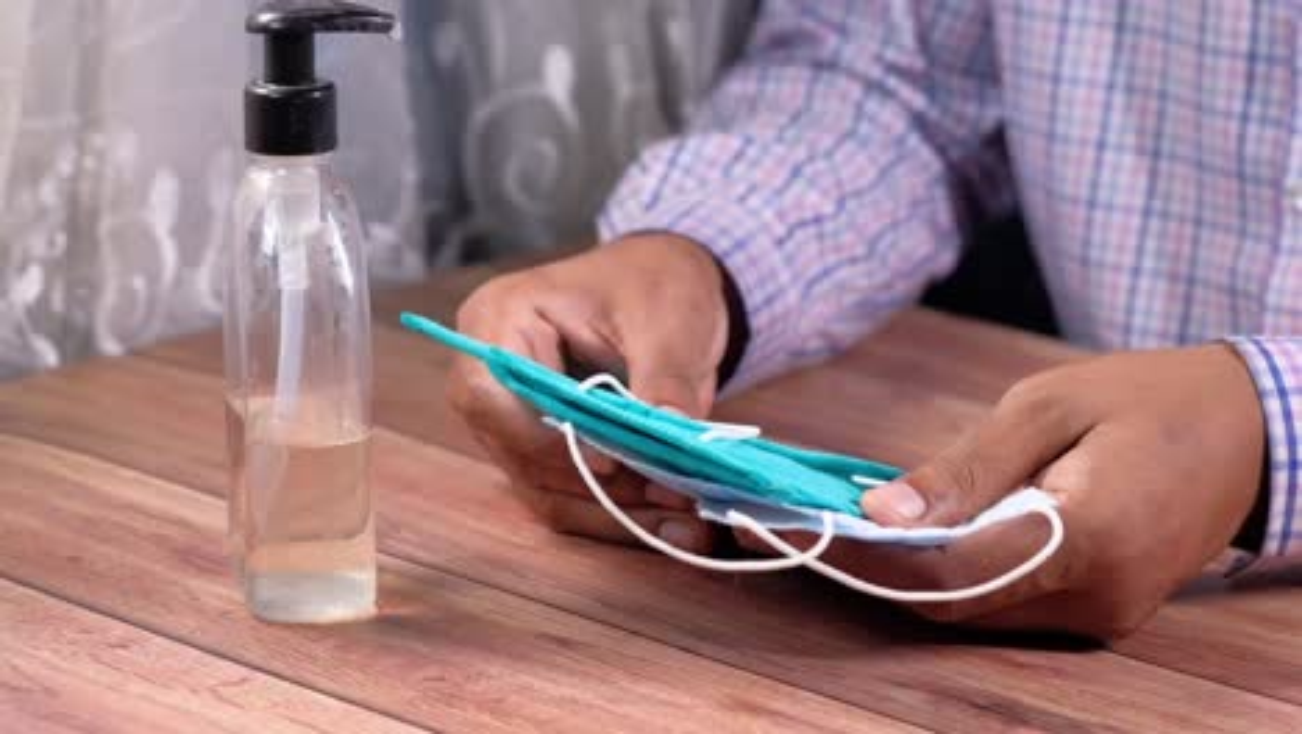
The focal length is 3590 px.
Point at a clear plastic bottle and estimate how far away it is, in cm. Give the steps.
Location: (299, 396)
Opposite edges: (293, 157), (304, 618)
Size in the image = sqrt((304 - 293)**2 + (618 - 157)**2) = 461 px
Actual size ~ 12.4 cm
Distance from the camera = focal length * actual size / size in the image = 3590 * 12.4 / 461 = 96.6 cm
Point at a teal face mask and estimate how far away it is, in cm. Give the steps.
Location: (730, 471)
Opposite edges: (402, 321), (1019, 576)
Size in the image = sqrt((1019 - 402)**2 + (576 - 321)**2) = 668 px
Actual size ~ 17.9 cm
Distance from the camera = focal length * actual size / size in the image = 3590 * 17.9 / 668 = 96.2 cm
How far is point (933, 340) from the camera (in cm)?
127.5
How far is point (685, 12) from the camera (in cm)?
142.1
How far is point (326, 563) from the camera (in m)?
0.971
